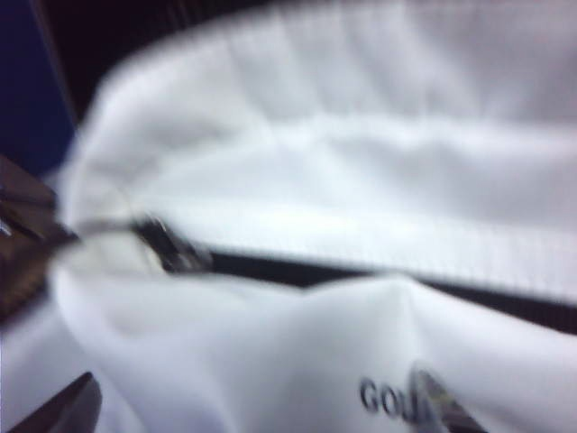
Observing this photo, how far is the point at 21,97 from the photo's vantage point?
48.1cm

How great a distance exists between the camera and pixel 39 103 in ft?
1.633
